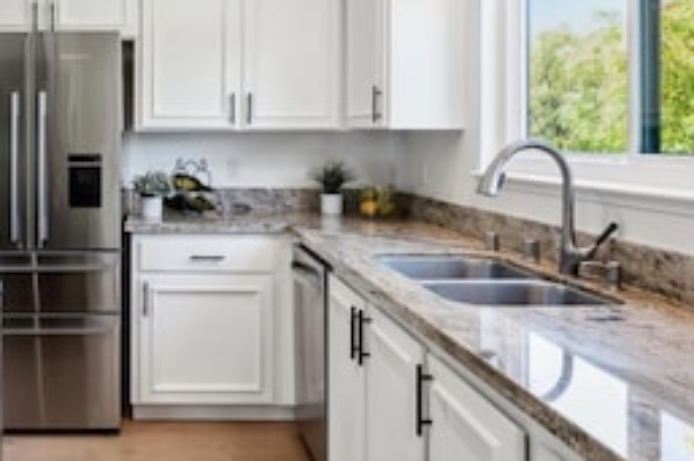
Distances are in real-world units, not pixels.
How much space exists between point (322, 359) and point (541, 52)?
4.54ft

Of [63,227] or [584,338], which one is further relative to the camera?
[63,227]

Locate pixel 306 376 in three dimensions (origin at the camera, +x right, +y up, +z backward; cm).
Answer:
(-19, -56, -291)

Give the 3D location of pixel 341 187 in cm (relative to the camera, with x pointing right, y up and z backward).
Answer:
(-6, 23, -381)

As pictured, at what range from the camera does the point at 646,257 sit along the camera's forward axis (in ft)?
6.65

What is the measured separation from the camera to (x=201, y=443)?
9.99ft

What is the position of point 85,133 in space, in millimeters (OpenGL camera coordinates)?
(-1122, 412, -2862)

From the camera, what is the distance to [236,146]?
3.77 metres

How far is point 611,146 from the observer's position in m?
2.40

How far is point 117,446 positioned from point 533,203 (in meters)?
1.87

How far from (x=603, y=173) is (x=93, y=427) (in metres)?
2.20

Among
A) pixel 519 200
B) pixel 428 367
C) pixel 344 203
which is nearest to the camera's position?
pixel 428 367

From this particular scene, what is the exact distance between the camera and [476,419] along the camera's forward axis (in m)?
1.41

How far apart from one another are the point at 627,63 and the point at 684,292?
735mm

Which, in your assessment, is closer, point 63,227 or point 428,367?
point 428,367

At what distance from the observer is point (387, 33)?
3.02 m

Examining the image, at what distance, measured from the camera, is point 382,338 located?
1948mm

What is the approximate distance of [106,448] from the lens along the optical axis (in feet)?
9.51

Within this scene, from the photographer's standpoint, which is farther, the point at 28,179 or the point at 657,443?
the point at 28,179

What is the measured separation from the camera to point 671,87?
7.06 ft

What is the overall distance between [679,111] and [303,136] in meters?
2.06

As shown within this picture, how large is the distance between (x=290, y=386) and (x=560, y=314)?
180 cm

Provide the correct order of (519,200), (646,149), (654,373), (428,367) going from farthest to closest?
(519,200)
(646,149)
(428,367)
(654,373)
